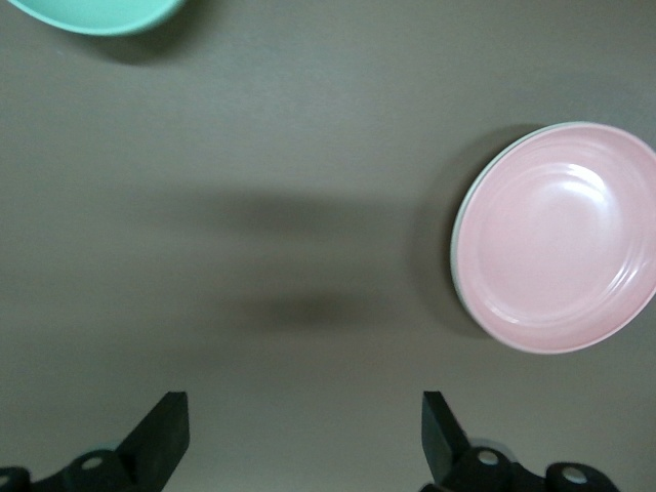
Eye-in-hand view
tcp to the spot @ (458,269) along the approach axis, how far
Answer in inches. about 6.9 in
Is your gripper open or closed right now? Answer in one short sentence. The gripper is open.
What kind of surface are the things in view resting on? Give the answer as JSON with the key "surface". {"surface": "plain, smooth grey surface"}
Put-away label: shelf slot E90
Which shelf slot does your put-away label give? Slot E90
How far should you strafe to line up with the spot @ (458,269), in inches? 4.6 in to the right
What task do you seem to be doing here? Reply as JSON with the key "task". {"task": "handling or stacking dishes"}
